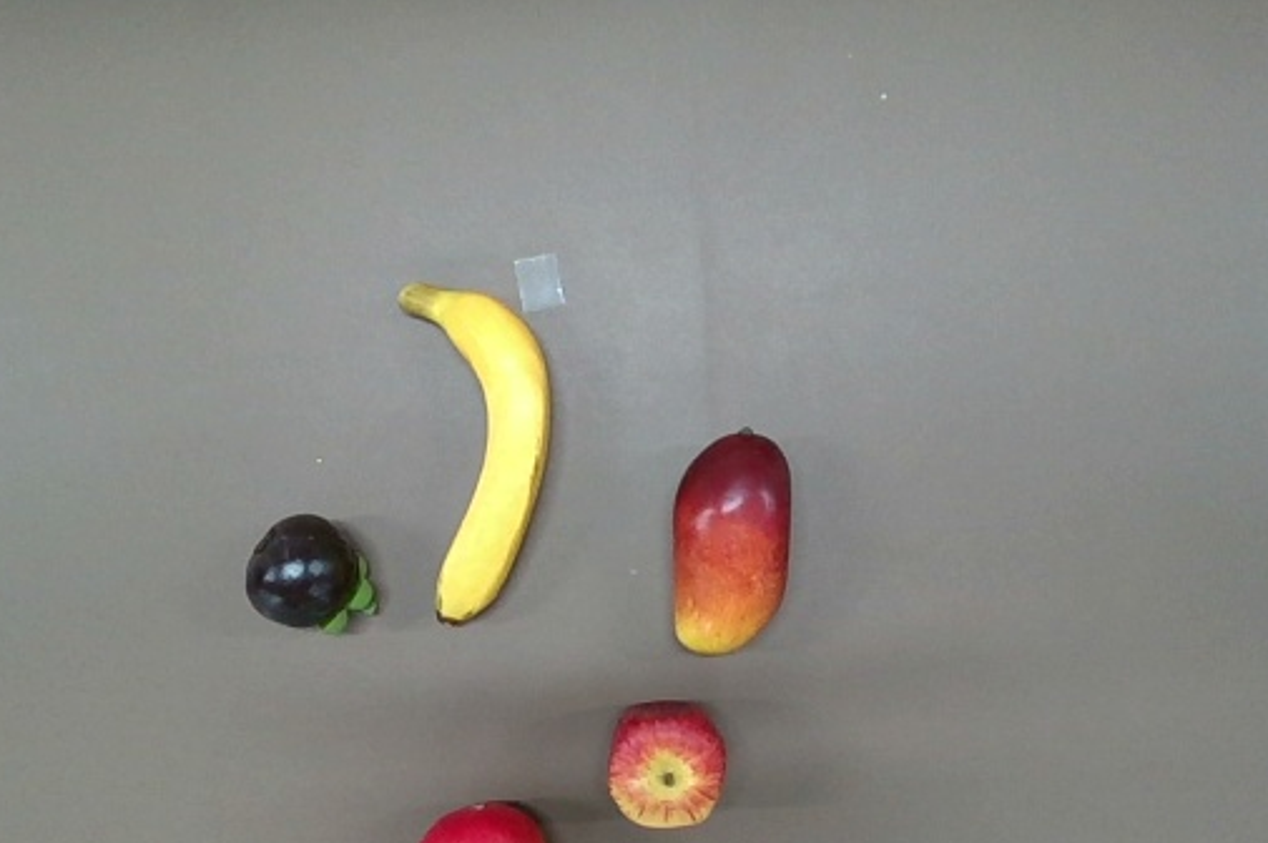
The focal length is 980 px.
Input: If this picture were rotated 90 degrees clockwise, which of the banana or the apple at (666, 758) would be further left?
Output: The apple.
Input: If the image is read out row by row starting from the top, is the apple reached after the banana?
Output: Yes.
